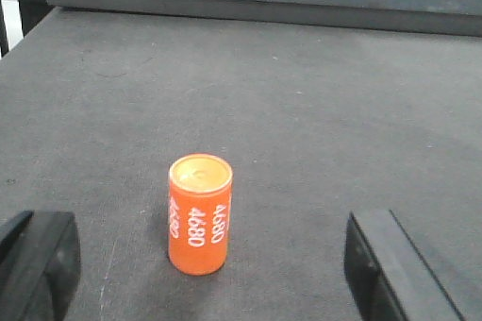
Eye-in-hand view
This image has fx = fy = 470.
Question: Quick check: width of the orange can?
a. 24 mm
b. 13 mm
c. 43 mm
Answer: c.

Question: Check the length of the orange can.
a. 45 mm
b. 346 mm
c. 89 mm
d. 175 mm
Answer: c.

